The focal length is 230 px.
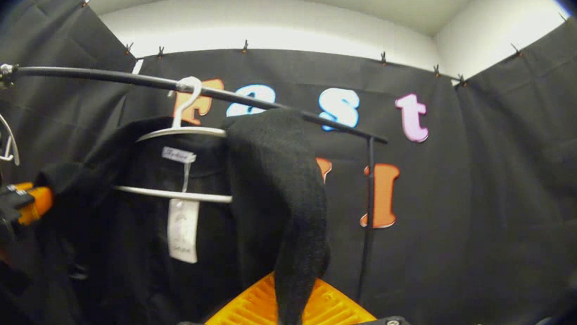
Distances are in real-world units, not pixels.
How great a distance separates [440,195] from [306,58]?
105.5 centimetres

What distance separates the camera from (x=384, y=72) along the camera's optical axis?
3.554 ft

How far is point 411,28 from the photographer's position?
1.64 m

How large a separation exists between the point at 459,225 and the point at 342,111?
0.90 m

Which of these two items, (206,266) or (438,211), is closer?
(206,266)

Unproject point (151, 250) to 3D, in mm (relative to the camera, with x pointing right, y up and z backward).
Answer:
(-202, -149, -265)

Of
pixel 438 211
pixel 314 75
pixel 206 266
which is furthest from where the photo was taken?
pixel 314 75

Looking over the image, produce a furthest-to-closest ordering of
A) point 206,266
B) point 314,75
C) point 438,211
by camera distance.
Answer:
point 314,75
point 438,211
point 206,266

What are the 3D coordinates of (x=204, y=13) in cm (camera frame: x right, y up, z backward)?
(-60.4, 123.7, -121.2)

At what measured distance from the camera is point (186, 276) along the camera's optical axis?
0.25 meters

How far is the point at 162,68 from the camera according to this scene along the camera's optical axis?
1.09 m

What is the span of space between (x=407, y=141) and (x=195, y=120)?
104.2 cm

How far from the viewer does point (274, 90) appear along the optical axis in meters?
1.07

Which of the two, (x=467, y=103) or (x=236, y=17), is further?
(x=236, y=17)

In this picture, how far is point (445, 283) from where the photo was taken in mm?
797

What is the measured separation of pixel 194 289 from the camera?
248 mm

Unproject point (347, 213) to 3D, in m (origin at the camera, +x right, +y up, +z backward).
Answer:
(0.240, -0.233, -0.873)

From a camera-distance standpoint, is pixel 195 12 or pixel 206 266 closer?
pixel 206 266

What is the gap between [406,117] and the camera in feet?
3.24

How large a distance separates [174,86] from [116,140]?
132mm

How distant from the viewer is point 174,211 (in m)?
0.27

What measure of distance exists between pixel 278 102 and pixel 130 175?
2.827 feet

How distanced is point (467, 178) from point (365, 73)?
33.17 inches
